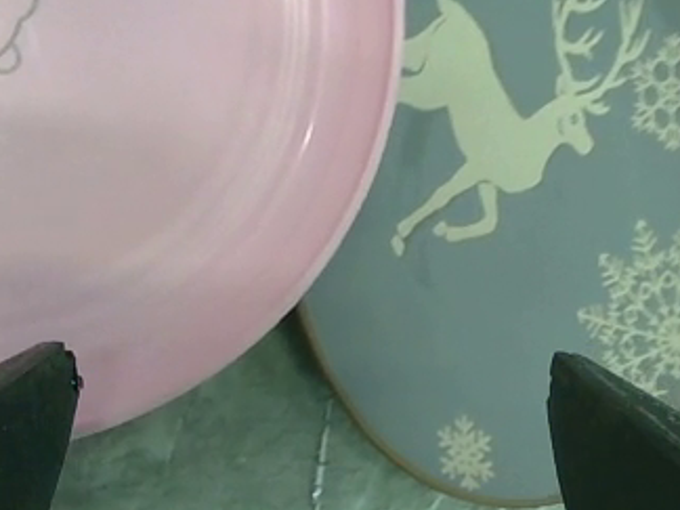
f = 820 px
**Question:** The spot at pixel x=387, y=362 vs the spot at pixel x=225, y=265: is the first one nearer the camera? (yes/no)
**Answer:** no

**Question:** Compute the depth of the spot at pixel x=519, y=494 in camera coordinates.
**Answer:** About 10.9 inches.

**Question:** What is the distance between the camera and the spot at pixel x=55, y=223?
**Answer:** Roughly 7.4 inches from the viewpoint.

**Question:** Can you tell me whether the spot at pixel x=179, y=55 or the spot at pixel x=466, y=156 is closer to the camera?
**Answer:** The spot at pixel x=179, y=55 is closer to the camera.

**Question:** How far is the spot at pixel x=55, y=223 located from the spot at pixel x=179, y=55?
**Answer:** It comes to 2.0 inches.

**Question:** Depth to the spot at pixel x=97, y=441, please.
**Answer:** It's roughly 8.9 inches from the lens.

